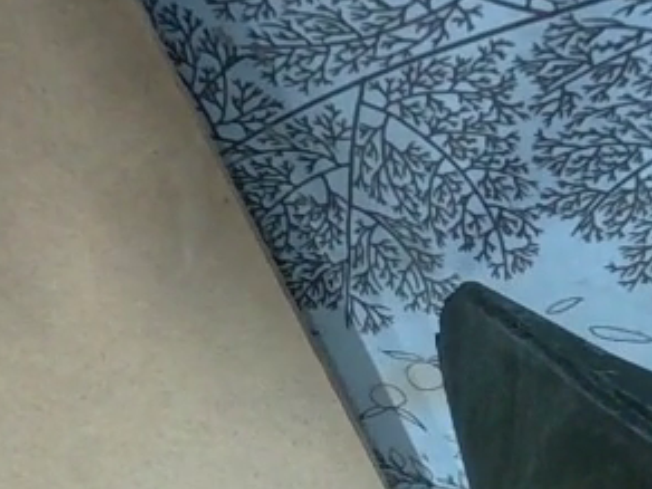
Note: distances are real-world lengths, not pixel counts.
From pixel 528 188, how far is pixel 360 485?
6.8 centimetres

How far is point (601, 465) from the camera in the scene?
3.99 inches

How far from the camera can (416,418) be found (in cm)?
18.1

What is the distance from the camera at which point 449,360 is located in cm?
15.4

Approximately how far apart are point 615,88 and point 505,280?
0.04m

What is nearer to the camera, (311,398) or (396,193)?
(396,193)

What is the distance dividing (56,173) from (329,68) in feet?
0.17

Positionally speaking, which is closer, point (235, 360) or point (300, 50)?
point (300, 50)

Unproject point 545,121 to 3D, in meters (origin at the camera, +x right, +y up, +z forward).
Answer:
(0.030, 0.017, 0.141)

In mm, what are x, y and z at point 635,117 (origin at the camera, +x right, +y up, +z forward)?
(41, 17, 138)

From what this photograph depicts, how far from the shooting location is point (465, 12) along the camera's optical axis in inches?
5.28

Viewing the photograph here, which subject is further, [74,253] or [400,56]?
[74,253]

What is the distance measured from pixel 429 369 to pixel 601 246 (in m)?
0.04

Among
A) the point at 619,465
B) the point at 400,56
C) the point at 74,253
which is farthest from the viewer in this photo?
the point at 74,253

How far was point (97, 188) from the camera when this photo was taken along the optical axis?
6.31 inches

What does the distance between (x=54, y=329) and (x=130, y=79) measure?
0.177ft

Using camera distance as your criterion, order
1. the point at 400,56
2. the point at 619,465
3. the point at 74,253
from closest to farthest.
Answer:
the point at 619,465, the point at 400,56, the point at 74,253

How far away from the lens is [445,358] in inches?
6.17

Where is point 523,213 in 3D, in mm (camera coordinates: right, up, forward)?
(29, 5, 151)

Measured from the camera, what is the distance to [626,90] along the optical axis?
0.14 metres

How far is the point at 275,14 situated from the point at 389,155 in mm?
28

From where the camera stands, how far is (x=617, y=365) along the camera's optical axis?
115 millimetres

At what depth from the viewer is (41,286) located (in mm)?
172
